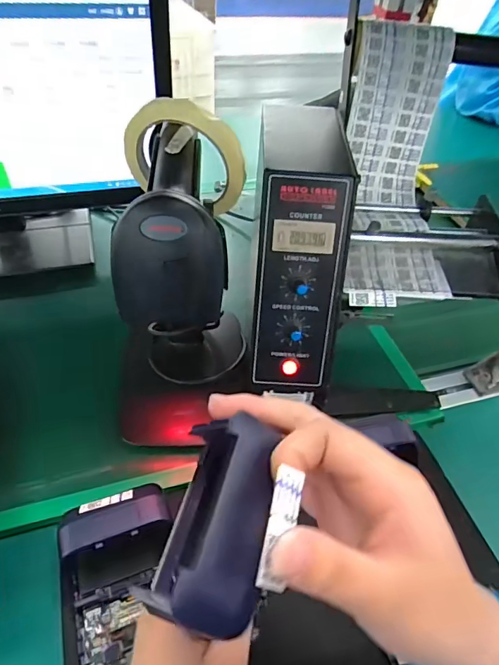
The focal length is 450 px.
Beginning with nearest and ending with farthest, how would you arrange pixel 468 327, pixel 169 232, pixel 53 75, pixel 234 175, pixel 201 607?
pixel 201 607
pixel 169 232
pixel 234 175
pixel 53 75
pixel 468 327

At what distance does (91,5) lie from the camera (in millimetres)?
401

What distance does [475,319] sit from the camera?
2.054 feet

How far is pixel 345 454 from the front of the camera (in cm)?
17.1

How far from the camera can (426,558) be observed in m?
0.149

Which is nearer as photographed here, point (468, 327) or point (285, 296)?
point (285, 296)

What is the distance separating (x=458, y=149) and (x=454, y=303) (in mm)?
717

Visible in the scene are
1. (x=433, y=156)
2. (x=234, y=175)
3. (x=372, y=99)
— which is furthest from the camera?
(x=433, y=156)

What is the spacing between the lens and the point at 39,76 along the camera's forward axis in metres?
0.432

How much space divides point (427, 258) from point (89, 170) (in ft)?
1.247

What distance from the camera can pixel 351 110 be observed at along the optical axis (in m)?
0.397

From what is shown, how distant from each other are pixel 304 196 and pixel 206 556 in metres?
0.265

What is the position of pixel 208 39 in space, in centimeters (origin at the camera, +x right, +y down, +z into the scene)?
(-10.8, -77.9, 119.2)

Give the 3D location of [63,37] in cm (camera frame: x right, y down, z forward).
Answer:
(-17.2, -27.3, 41.5)

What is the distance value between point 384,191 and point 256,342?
197mm

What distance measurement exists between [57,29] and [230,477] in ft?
1.447

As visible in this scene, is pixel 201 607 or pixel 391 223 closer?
pixel 201 607

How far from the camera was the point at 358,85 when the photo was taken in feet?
1.270

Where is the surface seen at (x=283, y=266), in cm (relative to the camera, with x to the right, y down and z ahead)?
(2.7, -5.3, 36.1)

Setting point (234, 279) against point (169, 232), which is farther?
point (234, 279)

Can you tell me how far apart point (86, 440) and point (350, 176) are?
1.108 ft

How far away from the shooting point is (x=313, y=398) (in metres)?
0.412

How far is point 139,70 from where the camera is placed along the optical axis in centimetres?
45.4
